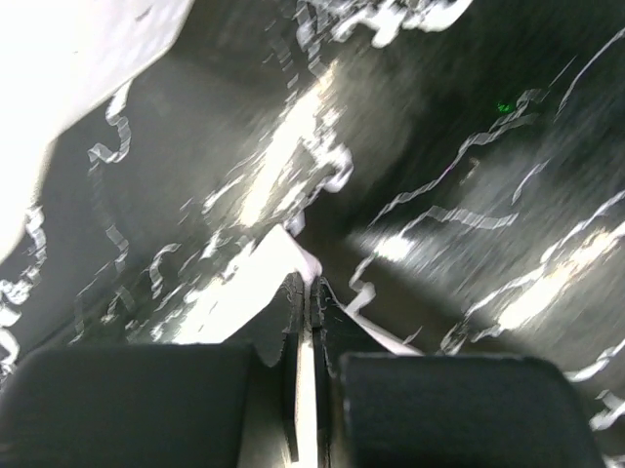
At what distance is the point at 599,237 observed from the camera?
14.1 cm

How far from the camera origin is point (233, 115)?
15.7 centimetres

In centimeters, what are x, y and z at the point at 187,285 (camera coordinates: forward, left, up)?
(20.9, 7.0, -2.6)

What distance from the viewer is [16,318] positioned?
268 millimetres

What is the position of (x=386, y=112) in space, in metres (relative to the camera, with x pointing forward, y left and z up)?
(0.142, -0.027, 0.047)

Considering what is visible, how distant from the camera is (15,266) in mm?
241

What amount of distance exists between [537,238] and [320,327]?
0.105m

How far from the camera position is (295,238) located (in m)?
0.176

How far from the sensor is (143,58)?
15.4 centimetres

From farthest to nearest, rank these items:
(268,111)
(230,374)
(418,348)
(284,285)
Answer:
1. (418,348)
2. (268,111)
3. (284,285)
4. (230,374)

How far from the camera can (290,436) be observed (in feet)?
0.208

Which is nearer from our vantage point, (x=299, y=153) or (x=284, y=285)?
(x=284, y=285)

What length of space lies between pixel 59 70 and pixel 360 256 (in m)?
0.154

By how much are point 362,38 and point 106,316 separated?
21.9 cm

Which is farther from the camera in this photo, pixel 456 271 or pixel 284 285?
pixel 456 271

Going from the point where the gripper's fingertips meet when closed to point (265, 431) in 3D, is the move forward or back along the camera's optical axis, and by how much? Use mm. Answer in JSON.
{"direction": "back", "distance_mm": 102}

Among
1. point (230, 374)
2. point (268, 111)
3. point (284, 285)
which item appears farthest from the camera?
point (268, 111)

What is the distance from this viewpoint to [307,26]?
0.135 m

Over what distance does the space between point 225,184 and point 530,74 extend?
12.6cm

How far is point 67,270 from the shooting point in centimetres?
22.9

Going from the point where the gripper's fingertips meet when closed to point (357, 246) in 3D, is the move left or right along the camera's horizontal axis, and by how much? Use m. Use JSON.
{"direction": "right", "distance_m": 0.021}

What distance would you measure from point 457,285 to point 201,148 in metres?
0.128

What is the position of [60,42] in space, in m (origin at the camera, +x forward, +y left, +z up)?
(0.155, 0.104, 0.080)

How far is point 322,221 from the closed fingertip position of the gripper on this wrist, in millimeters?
34

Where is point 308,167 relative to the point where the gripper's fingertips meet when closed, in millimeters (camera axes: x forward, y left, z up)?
(10, 1, 49)

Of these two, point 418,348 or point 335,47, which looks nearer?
point 335,47

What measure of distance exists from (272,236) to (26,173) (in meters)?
0.141
